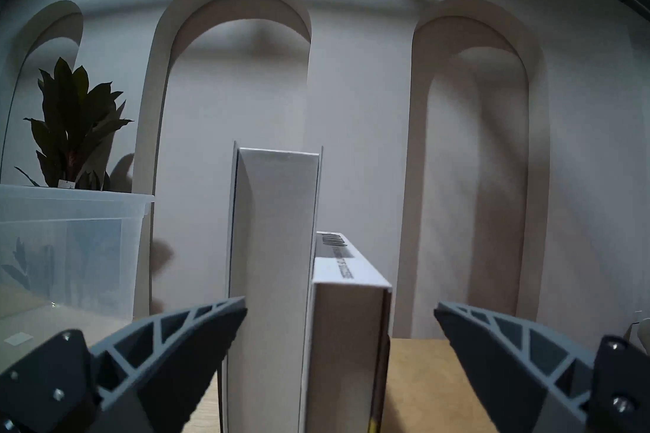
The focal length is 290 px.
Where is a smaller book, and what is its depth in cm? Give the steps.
Location: (343, 380)
Edge pixels: (304, 372), (386, 378)
Size in the image = sqrt((386 - 304)**2 + (378 - 372)**2) = 82 px
Real size ~ 3.5 cm
Depth = focal length * real size / size in the image = 290 * 3.5 / 82 = 12.4 cm
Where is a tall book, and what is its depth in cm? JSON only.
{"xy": [273, 297], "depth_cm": 15.9}
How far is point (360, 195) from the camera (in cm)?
133.1
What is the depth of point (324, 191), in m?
1.325
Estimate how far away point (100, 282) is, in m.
0.376
